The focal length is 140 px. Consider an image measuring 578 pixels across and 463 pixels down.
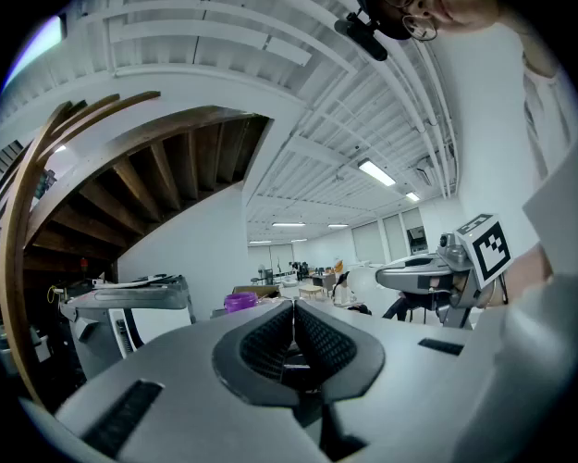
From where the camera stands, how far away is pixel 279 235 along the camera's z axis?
518.3cm

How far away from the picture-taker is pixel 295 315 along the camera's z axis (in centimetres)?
10.0

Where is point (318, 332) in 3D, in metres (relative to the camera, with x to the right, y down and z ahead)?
(0.019, 0.065, 0.076)

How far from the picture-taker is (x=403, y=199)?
3705 millimetres

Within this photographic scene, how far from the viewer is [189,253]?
5.343 ft

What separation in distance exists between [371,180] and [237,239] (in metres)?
2.66

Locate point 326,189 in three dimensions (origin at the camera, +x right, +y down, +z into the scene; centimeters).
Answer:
(86.9, -96.9, 306.4)

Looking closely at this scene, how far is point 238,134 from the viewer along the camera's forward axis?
1.20 meters

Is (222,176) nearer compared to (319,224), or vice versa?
(222,176)

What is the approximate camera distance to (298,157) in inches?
78.60

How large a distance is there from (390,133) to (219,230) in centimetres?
287.4

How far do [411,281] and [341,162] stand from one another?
2.17 metres

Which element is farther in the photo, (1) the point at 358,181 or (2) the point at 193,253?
(1) the point at 358,181

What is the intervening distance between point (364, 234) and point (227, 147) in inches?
208.34

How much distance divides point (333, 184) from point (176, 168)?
9.097ft

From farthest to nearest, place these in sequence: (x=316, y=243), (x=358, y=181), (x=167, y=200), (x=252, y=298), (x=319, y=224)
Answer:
(x=316, y=243) → (x=319, y=224) → (x=358, y=181) → (x=167, y=200) → (x=252, y=298)

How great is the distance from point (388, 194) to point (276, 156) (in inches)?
143.31

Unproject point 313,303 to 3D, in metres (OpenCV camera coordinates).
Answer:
(0.019, 0.055, 0.099)

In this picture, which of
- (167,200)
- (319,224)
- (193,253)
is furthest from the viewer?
(319,224)

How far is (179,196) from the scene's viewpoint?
1.49 m

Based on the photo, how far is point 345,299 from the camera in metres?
2.02

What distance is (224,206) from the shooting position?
2.03 m
